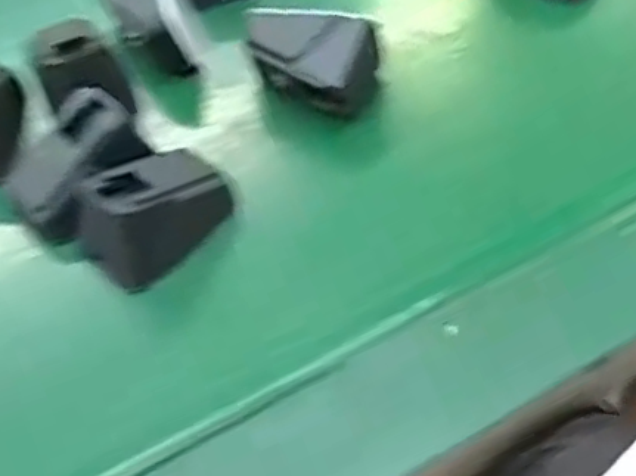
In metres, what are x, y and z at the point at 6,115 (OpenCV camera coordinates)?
(-0.156, -0.062, 0.451)

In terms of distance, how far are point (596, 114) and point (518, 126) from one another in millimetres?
116

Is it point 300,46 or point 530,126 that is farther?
point 530,126

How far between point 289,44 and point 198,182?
8.4 cm

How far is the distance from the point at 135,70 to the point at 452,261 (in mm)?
814

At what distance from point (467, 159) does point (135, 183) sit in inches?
39.62

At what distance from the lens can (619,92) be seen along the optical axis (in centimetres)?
124.8

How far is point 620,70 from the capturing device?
1237mm

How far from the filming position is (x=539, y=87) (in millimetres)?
1298

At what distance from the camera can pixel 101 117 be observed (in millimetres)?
415

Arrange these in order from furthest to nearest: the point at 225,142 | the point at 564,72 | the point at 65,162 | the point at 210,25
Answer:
the point at 564,72 > the point at 210,25 > the point at 225,142 > the point at 65,162

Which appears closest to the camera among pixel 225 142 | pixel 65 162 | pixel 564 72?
pixel 65 162

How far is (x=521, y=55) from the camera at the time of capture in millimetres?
1285

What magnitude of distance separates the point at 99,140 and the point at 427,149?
96.2 cm

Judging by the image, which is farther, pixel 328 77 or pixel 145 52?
pixel 145 52

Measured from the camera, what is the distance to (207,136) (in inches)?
17.74

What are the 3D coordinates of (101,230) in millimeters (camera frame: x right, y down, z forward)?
(-92, -3, 382)

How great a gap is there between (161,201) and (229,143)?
6.9 centimetres

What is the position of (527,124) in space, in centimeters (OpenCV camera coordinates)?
(31.6, -17.1, 131.3)

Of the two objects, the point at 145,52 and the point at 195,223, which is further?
the point at 145,52

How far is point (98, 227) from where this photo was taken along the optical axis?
1.256ft

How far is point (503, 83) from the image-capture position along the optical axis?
4.280ft

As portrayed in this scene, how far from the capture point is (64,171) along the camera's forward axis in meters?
0.401
